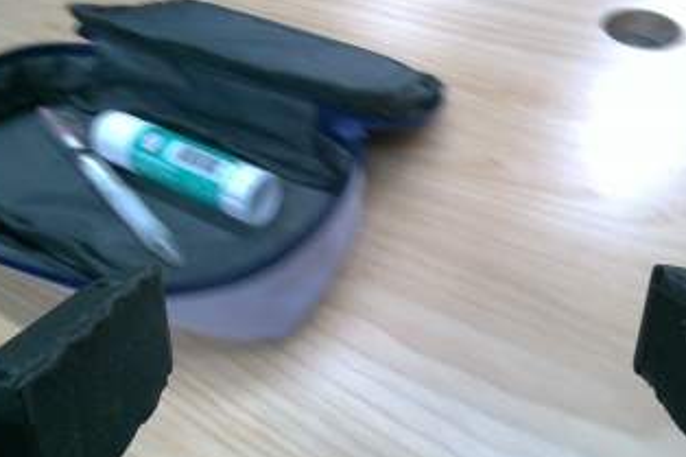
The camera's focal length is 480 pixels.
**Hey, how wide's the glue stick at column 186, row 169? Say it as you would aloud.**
Two centimetres.

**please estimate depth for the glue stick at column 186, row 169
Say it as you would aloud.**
Twenty-one centimetres.

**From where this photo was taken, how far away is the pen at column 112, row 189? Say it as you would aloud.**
Twenty-three centimetres.

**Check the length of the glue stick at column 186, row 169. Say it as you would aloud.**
Ten centimetres.

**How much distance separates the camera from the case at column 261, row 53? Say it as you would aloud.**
Twenty-four centimetres.

